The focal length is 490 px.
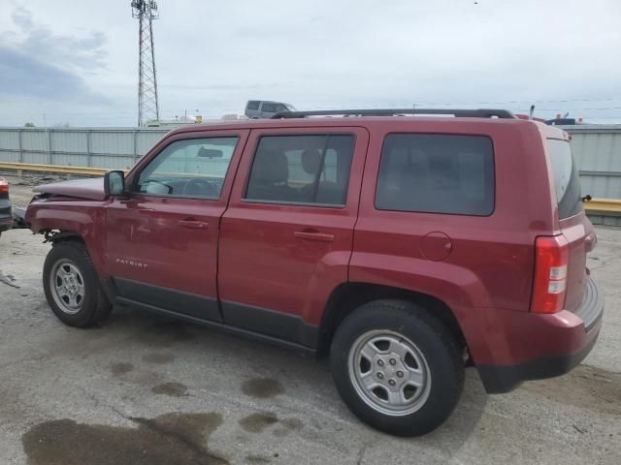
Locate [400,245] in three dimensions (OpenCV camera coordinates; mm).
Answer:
(504, 74, 2760)

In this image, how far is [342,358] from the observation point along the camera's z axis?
119 inches

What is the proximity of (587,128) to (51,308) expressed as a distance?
13082 millimetres

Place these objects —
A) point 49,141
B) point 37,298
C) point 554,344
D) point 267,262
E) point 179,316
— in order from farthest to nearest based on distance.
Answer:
point 49,141 → point 37,298 → point 179,316 → point 267,262 → point 554,344

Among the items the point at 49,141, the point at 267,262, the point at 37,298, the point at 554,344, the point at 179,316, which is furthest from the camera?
the point at 49,141

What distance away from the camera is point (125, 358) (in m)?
3.93

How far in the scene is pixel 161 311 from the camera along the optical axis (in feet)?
12.9

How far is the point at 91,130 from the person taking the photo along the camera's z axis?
21.3m

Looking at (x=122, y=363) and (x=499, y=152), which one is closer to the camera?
(x=499, y=152)

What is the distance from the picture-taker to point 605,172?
41.9 feet

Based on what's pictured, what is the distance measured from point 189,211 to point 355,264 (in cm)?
141

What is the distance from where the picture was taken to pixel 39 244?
822cm

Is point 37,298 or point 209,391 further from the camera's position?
point 37,298

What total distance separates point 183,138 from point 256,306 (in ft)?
4.95

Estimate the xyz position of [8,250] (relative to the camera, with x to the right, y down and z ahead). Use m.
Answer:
(-4.71, 0.28, 7.65)

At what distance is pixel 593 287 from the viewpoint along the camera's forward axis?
3.33 metres

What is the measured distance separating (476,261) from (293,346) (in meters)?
1.35

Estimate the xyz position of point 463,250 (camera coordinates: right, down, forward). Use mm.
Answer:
(807, 95, 2594)

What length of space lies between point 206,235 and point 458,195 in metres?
1.77

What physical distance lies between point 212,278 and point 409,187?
5.13 feet

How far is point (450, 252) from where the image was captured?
8.63ft

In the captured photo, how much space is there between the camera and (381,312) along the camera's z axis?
113 inches

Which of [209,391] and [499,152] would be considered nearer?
[499,152]
